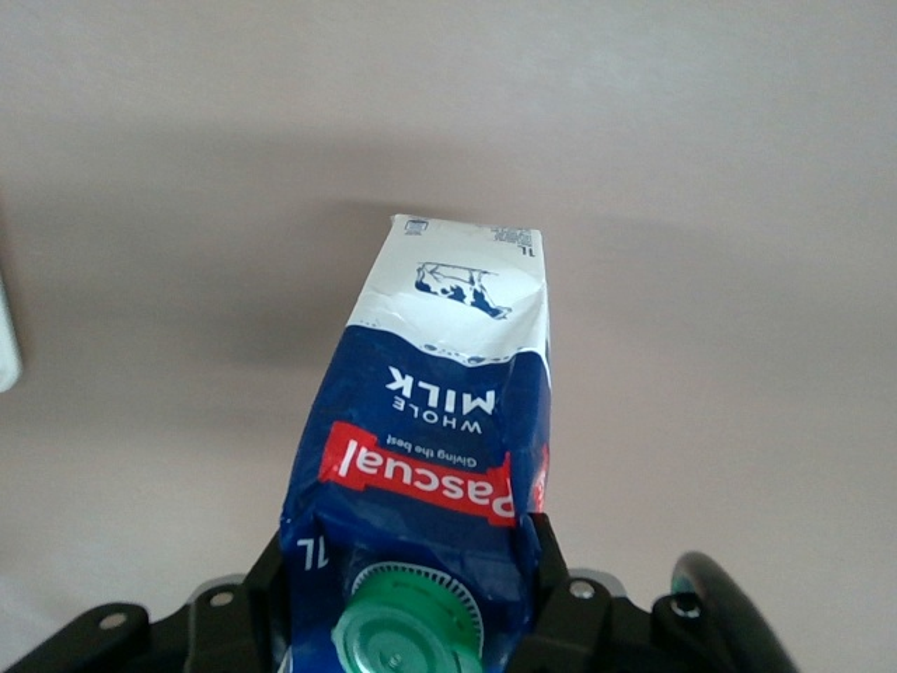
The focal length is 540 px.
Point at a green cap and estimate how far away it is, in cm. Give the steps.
Position in the image: (407, 630)
Opposite edges: (339, 617), (478, 617)
Size in pixels = 478 - 339 = 139 px
Actual size: about 3.2 cm
Depth = focal length * actual size / size in pixels = 540 * 3.2 / 139 = 12.4 cm
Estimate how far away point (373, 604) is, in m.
0.119
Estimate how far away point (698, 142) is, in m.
0.398
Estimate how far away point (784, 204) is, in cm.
41.4
